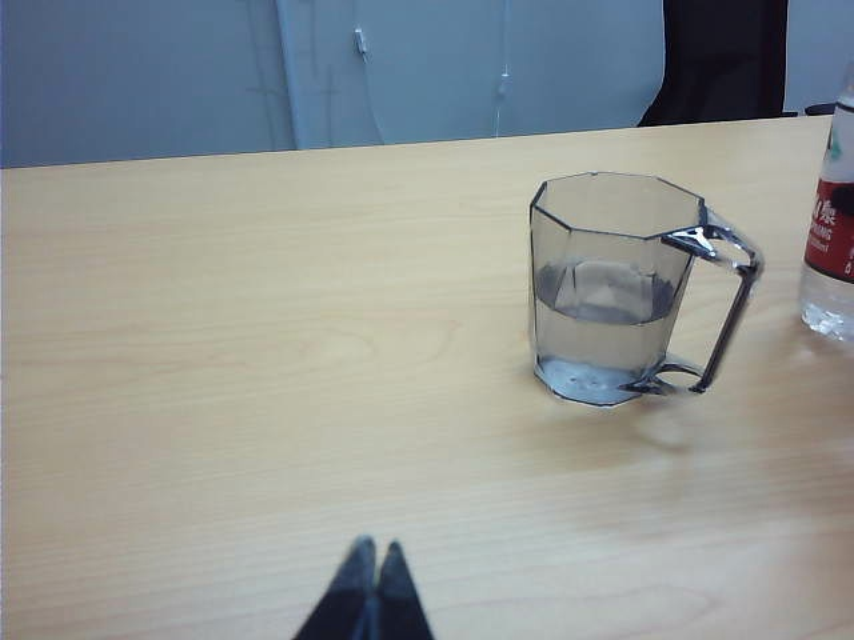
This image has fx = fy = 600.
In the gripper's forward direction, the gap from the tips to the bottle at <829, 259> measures 26cm.
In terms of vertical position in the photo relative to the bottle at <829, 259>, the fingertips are further down.
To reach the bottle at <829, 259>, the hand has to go right.
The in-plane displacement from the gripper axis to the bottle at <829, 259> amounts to 23cm right and 6cm down.
